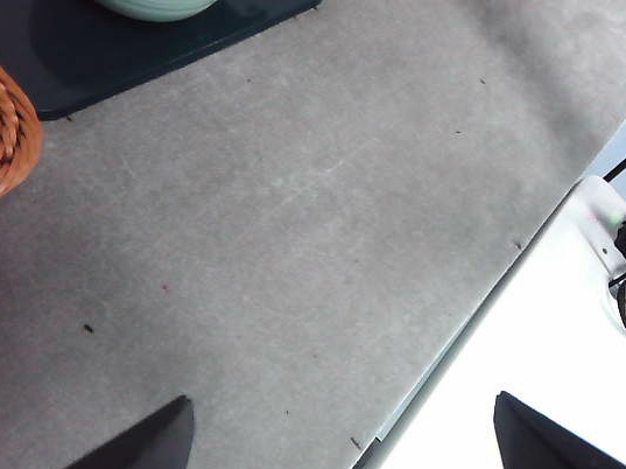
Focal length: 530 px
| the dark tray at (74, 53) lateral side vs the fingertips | left |
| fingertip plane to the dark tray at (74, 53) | 0.230 m |
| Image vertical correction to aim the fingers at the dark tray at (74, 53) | up |
